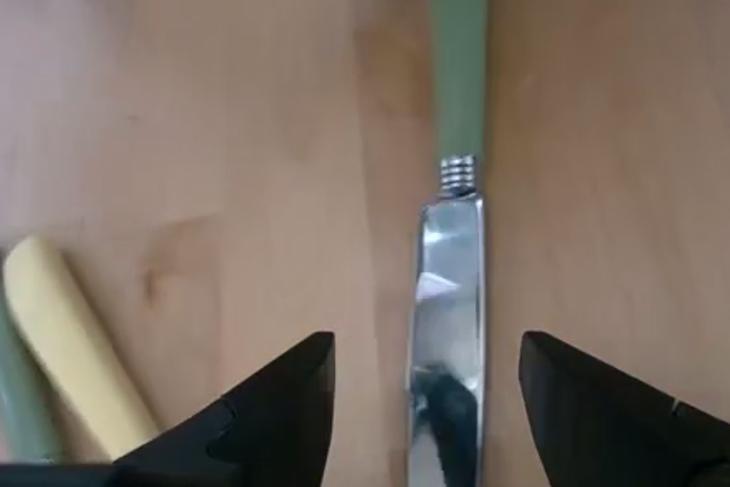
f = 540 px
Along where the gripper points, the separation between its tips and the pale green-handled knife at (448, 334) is 1.2 cm.
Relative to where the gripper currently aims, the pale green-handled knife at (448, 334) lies 0.5 cm to the right and 0.1 cm up.
